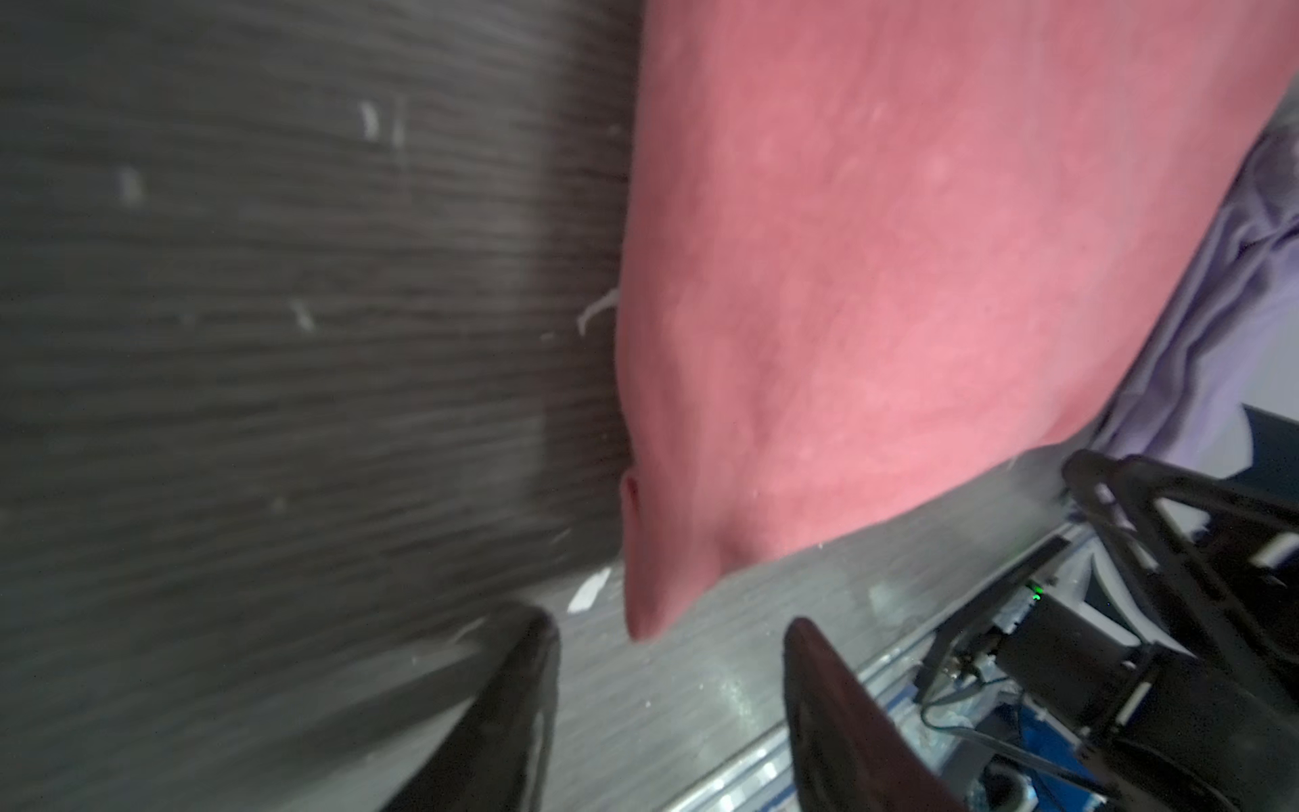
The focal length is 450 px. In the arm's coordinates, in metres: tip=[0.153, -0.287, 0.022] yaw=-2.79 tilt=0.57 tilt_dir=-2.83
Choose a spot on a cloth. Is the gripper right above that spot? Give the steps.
Cloth: at (931, 184)
Spot straight below the gripper: (625, 593)
Offset right in the picture ≈ 0.033 m
Offset up in the picture ≈ 0.083 m
Picture right, in the arm's axes = (cos(yaw), sin(yaw)) = (cos(-2.79), sin(-2.79)) = (-0.939, -0.344)
Picture up, in the arm's axes = (-sin(yaw), cos(yaw)) = (0.344, -0.939)
Move = offset right × picture right + offset up × picture up = 0.033 × (-0.939, -0.344) + 0.083 × (0.344, -0.939) = (-0.002, -0.089) m
New position = tip + move = (0.153, -0.287) + (-0.002, -0.089) = (0.151, -0.376) m
Length of the move = √((-0.002)² + (-0.089)²) = 0.089 m
Lined up (within 0.02 m)? 0.089 ≥ 0.02, so no
